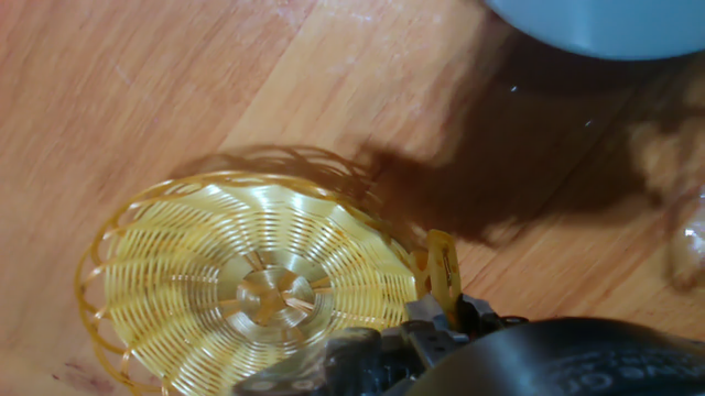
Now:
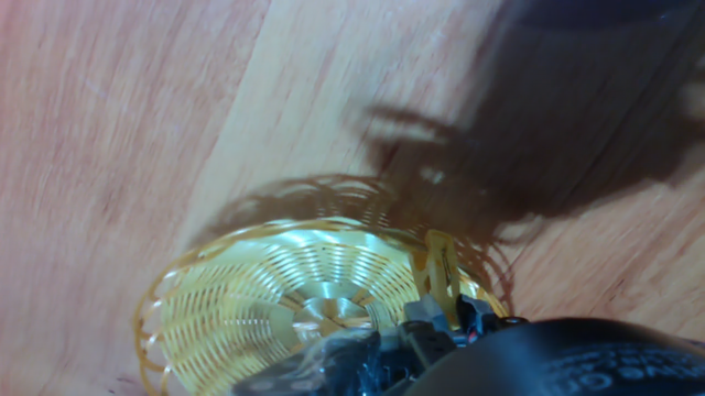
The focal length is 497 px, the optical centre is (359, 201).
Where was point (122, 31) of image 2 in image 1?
[162, 29]
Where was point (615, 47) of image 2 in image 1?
[570, 113]
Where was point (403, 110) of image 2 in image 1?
[395, 137]
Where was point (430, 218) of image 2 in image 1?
[401, 236]
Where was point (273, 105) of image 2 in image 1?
[283, 115]
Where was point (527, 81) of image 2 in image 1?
[499, 129]
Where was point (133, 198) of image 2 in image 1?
[131, 181]
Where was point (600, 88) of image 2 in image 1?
[556, 144]
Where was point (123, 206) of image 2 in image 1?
[120, 187]
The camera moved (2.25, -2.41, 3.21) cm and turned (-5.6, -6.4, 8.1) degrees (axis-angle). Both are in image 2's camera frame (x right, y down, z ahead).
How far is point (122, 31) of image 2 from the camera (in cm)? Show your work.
Same point in image 1: (162, 29)
Lens distortion: small
Without the rotation = (162, 29) rotated by (5.6, 6.4, -8.1) degrees = (193, 7)
Disparity in x = 193 - 122 = 71 px
Pixels from centre = 193 - 359 = -166 px
Depth = (focal length · move right - pixels from centre · move ahead) / disparity = (497 · 2.25 - (-166) · 3.21) / 71 = (1118.25 - (-532.86)) / 71 = 1651.11 / 71 = 23.3 cm
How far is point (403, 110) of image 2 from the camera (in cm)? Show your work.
Same point in image 1: (395, 137)
Lens distortion: small
Without the rotation = (395, 137) rotated by (5.6, 6.4, -8.1) degrees = (439, 77)
Disparity in x = 439 - 403 = 36 px
Pixels from centre = 439 - 359 = 80 px
Depth = (focal length · move right - pixels from centre · move ahead) / disparity = (497 · 2.25 - 80 · 3.21) / 36 = (1118.25 - 256.8) / 36 = 861.45 / 36 = 23.9 cm
